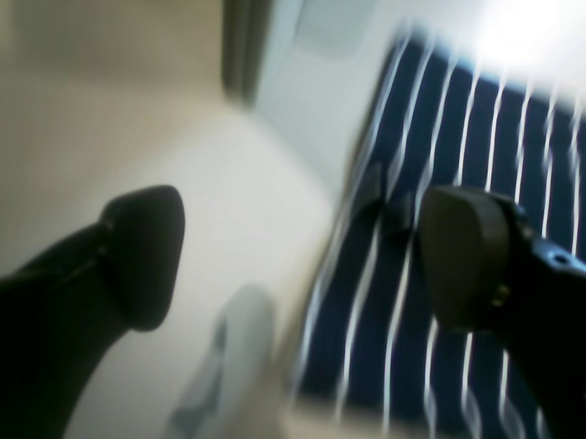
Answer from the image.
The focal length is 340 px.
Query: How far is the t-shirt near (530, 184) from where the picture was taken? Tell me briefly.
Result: I'd estimate 25.7 centimeters.
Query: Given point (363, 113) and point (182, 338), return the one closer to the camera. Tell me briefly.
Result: Point (182, 338), I think.
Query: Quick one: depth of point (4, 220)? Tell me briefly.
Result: It's roughly 19.9 centimeters from the lens.
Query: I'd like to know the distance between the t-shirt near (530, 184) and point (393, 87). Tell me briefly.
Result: I get 13.2 centimeters.
